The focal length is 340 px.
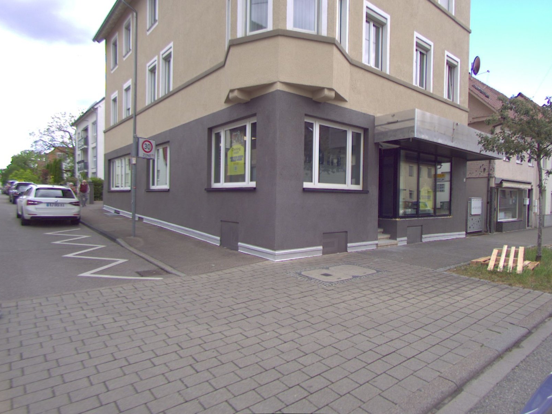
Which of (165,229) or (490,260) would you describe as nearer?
(490,260)

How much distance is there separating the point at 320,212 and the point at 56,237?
7.81 m

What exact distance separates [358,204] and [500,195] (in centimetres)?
1105

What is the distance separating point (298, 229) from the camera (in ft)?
25.7

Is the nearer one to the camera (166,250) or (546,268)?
(546,268)

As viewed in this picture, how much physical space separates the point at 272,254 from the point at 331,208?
1.96 metres

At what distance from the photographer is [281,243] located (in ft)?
24.6

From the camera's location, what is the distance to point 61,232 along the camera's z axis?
443 inches

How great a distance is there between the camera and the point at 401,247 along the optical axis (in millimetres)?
9831

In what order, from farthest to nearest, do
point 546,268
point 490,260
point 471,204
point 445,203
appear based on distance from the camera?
point 471,204 > point 445,203 > point 490,260 > point 546,268

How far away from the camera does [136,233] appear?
36.3 feet

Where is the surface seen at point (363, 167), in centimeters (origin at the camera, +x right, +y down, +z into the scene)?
(246, -106, 949)

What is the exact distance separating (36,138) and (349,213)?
6006cm

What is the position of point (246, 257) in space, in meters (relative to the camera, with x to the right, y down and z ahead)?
(-0.67, 1.08, 7.71)

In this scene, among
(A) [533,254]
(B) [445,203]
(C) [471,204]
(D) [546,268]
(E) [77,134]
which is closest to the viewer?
(D) [546,268]

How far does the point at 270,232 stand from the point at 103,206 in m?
16.0

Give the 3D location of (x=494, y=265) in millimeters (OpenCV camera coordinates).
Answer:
(4538, 1168, 6969)

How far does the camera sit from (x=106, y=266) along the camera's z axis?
7.09 meters

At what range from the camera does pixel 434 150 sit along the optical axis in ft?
38.1

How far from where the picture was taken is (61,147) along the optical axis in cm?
5358

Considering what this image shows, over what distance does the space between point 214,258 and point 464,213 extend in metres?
10.4

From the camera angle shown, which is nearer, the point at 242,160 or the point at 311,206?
the point at 311,206

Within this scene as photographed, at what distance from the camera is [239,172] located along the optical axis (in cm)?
907
